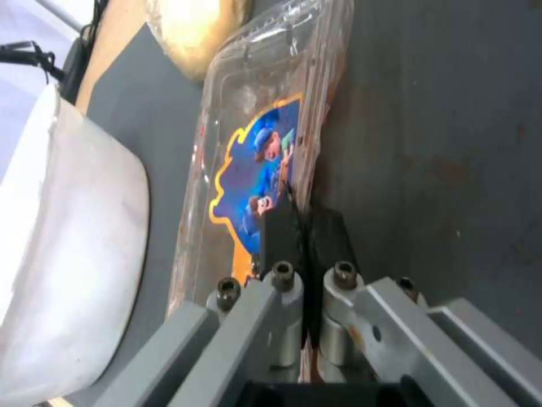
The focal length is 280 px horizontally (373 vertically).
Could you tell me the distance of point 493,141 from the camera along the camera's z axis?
0.361 feet

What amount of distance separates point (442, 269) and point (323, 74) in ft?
0.29

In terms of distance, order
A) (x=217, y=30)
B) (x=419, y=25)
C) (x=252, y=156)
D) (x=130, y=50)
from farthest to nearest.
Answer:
(x=130, y=50) → (x=217, y=30) → (x=252, y=156) → (x=419, y=25)

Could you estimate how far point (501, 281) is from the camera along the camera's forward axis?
3.89 inches

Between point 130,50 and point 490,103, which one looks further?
point 130,50

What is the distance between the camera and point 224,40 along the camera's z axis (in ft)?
0.72

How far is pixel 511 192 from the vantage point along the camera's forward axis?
0.10 metres

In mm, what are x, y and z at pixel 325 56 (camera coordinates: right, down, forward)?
(29, -59, 147)

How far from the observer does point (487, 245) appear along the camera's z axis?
4.09 inches

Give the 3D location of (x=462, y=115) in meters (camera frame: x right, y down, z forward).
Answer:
(0.084, -0.029, 0.119)

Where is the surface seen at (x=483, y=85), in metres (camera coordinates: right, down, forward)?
(0.091, -0.038, 0.117)

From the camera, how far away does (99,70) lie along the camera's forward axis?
1.782 feet

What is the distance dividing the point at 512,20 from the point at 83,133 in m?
0.29

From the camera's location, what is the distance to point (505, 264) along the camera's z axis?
0.327 ft

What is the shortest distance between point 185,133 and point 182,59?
2.02 inches

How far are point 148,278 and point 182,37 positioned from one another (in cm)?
15.6

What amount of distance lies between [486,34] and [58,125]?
0.890 feet

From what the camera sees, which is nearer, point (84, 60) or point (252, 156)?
point (252, 156)

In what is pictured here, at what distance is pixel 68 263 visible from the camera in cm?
19.4

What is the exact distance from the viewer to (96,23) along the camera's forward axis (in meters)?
0.67

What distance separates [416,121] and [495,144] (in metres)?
0.03

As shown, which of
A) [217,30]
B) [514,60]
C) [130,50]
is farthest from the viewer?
[130,50]
